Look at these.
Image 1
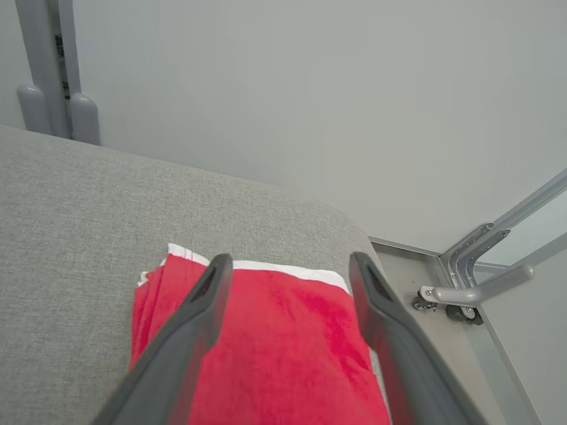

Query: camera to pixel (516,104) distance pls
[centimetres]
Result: 54.6 cm
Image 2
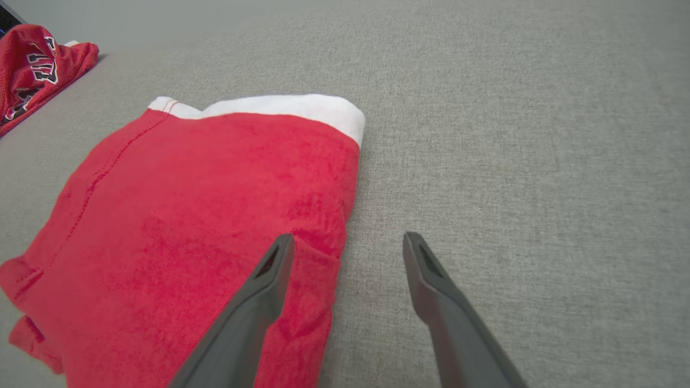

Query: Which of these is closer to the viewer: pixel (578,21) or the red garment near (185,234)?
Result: the red garment near (185,234)
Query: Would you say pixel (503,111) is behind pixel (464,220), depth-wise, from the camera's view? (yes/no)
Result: yes
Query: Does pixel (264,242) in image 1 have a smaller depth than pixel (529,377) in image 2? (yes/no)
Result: no
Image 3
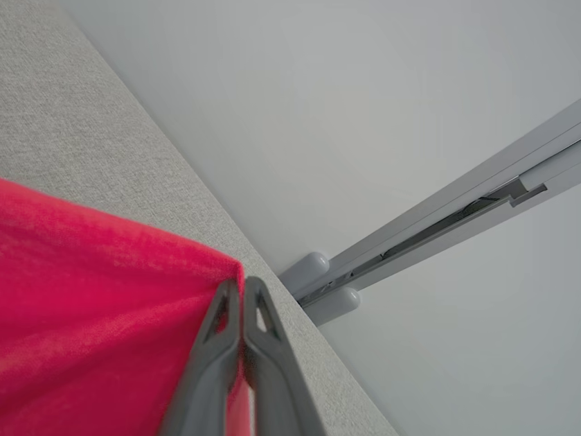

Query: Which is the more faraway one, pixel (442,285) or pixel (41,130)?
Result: pixel (442,285)
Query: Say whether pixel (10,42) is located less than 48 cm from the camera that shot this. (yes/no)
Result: yes
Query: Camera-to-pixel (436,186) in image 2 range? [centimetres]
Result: 14.4 cm
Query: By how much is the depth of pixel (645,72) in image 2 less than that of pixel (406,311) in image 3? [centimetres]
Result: 34.7 cm
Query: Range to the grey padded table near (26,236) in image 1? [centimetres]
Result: 18.7 cm
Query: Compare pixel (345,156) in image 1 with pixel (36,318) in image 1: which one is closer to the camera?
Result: pixel (36,318) in image 1
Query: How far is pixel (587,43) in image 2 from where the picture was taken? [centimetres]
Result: 18.0 cm
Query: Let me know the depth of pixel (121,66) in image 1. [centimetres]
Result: 45.5 cm
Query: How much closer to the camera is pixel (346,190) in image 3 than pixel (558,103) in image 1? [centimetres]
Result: 7.5 cm
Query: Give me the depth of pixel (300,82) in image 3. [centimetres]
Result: 43.9 cm
